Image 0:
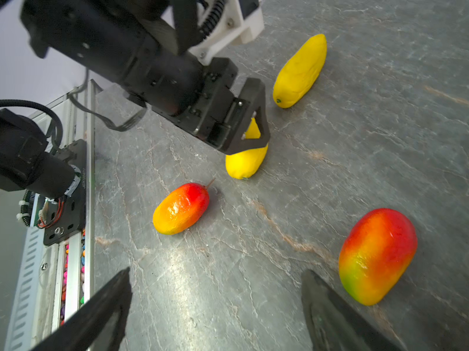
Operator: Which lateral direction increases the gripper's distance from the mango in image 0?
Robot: left
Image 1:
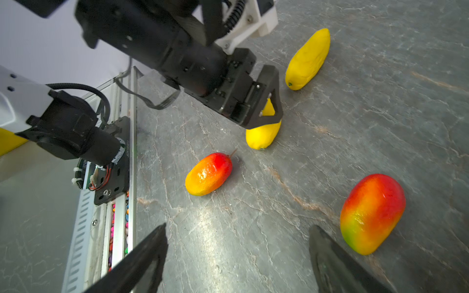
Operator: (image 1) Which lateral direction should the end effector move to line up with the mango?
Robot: right
